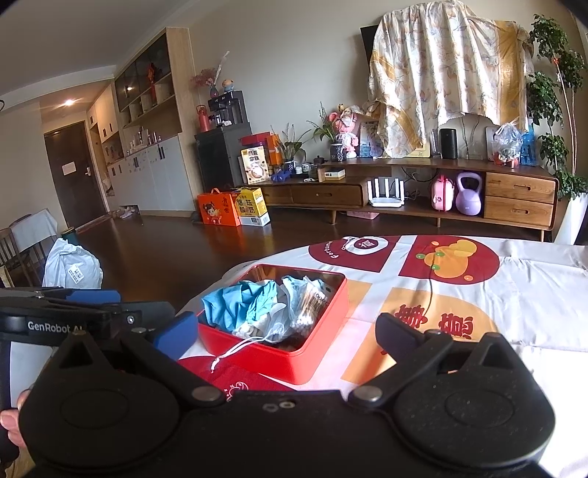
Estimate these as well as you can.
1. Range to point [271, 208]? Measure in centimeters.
250.2 cm
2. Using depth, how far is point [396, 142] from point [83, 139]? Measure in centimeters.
549.8 cm
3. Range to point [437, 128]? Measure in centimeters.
153.9 cm
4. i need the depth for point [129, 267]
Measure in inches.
84.1 in
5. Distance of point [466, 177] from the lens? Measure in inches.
55.9 in
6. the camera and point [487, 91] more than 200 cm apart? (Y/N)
N
